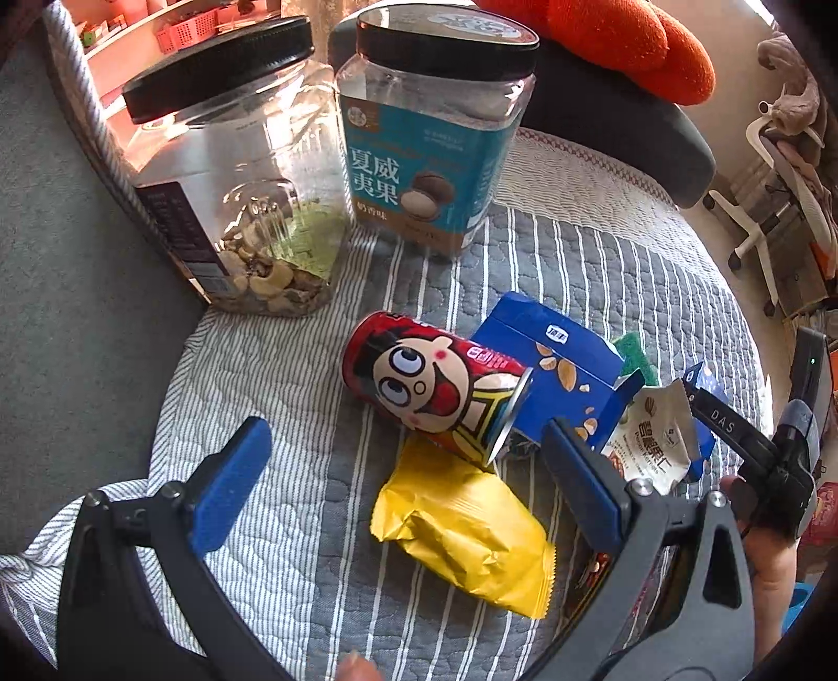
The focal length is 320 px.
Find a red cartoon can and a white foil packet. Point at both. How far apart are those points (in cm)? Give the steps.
Red cartoon can: pixel (435, 388), depth ≈ 13.2 cm
White foil packet: pixel (655, 446), depth ≈ 15.0 cm
Difference in the image plane ≈ 15.6 cm
Depth difference = 15.0 - 13.2 = 1.8 cm
Distance = sqrt(difference in the image plane^2 + depth difference^2) = sqrt(15.6^2 + 1.8^2) = 15.7 cm
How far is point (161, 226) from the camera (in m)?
0.12
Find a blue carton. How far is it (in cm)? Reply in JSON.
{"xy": [555, 362], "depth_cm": 16.7}
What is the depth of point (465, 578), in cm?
11.6
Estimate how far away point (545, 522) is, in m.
0.16
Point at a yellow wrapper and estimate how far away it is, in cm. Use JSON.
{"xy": [461, 540], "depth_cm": 12.5}
